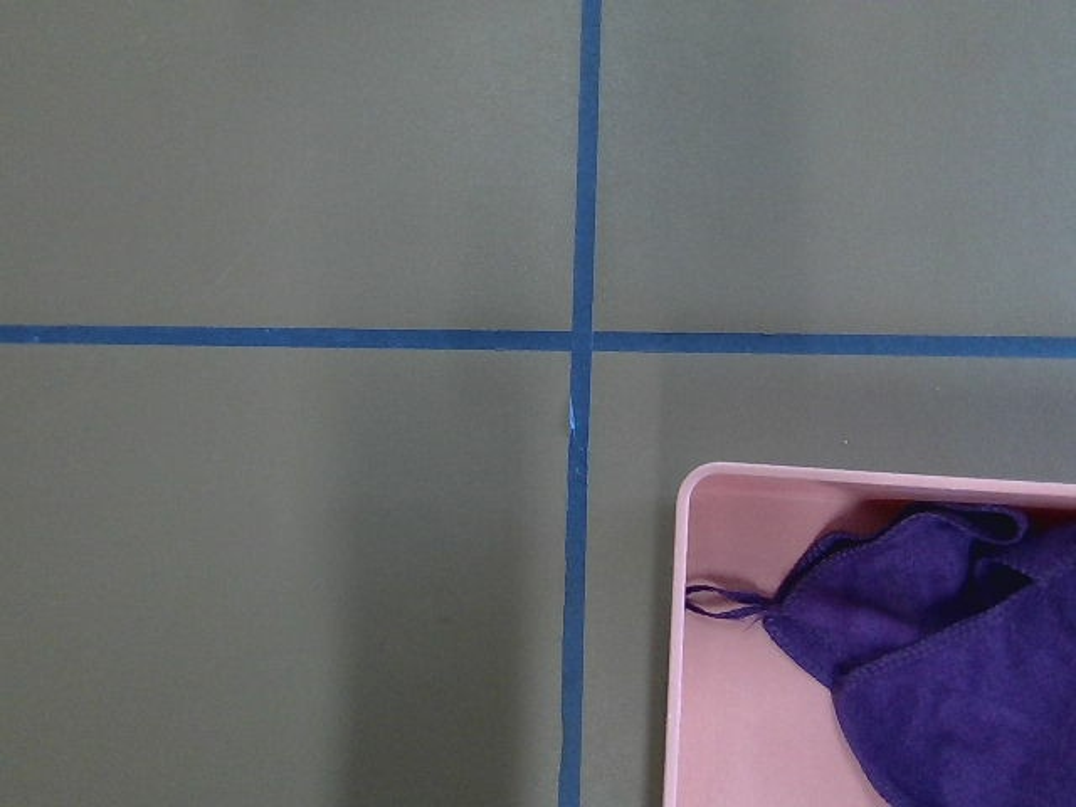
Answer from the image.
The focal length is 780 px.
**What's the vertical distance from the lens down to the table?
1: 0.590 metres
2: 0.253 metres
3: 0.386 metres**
3

